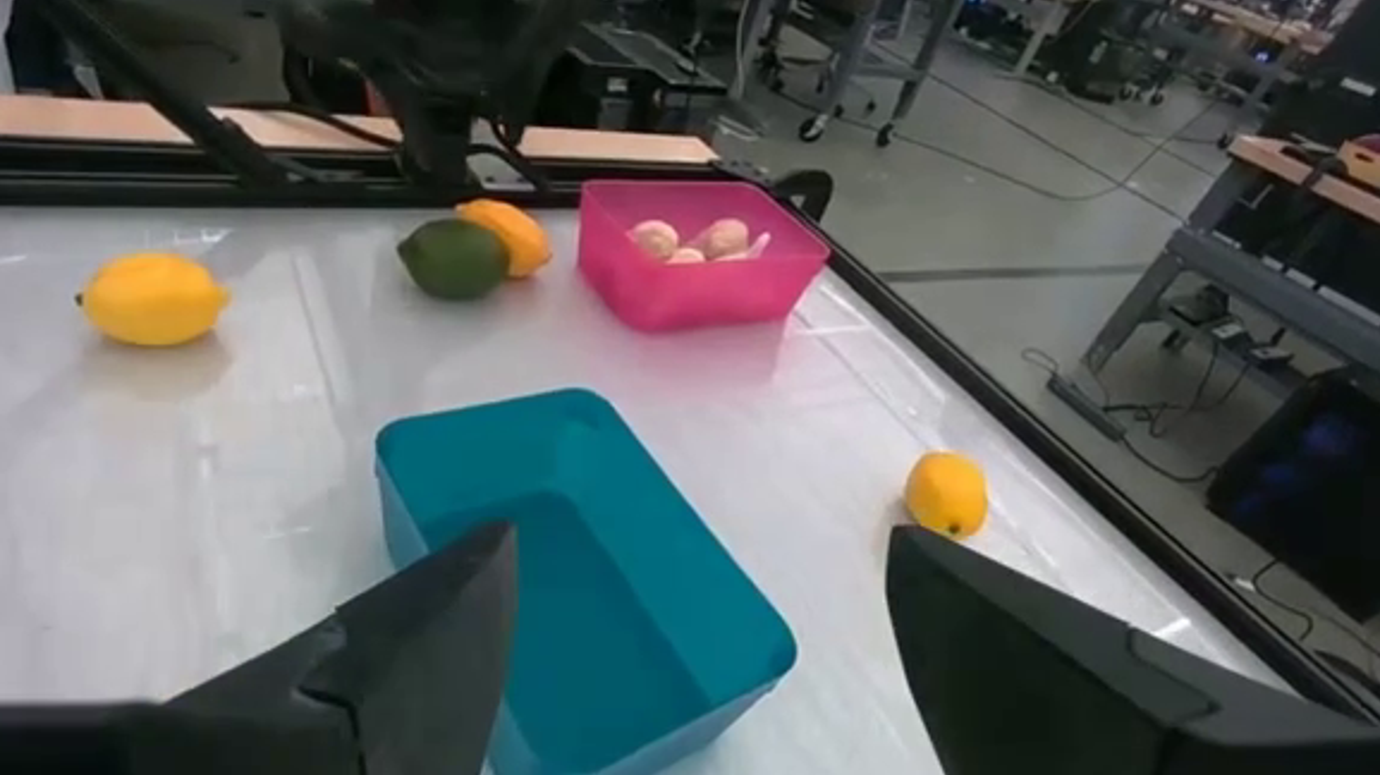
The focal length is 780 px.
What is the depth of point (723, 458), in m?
0.516
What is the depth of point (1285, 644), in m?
0.495
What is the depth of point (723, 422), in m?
0.546
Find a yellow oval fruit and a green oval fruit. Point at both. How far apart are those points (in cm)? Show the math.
Yellow oval fruit: at (503, 218), depth ≈ 58.0 cm
Green oval fruit: at (455, 257), depth ≈ 54.4 cm
Difference across the image ≈ 4.5 cm
Depth difference = 58.0 - 54.4 = 3.6 cm
Total distance = √(difference across the image² + depth difference²) = √(4.5² + 3.6²) = 5.8 cm
